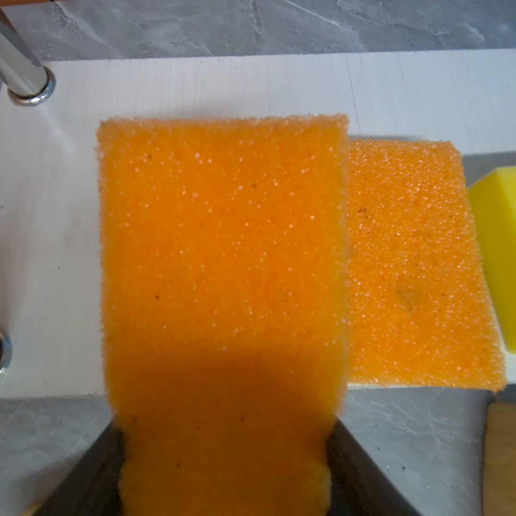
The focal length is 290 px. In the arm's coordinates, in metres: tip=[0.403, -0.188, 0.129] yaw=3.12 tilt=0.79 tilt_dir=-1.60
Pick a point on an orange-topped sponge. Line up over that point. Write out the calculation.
Orange-topped sponge: at (221, 250)
Where the gripper would land: (222, 420)
Error right in the picture ≈ -0.001 m
Error up in the picture ≈ 0.045 m
Picture right, in the arm's axes = (cos(yaw), sin(yaw)) = (cos(3.12), sin(3.12)) = (-1.000, 0.022)
Picture up, in the arm's axes = (-sin(yaw), cos(yaw)) = (-0.022, -1.000)
Move = error right · picture right + error up · picture up = -0.001 · (-1.000, 0.022) + 0.045 · (-0.022, -1.000) = (0.000, -0.045) m
Target = tip + move = (0.403, -0.188) + (0.000, -0.045) = (0.403, -0.233) m
Distance to move = √(0.000² + (-0.045)²) = 0.045 m
Lined up already (within 0.02 m)? 0.045 ≥ 0.02, so no
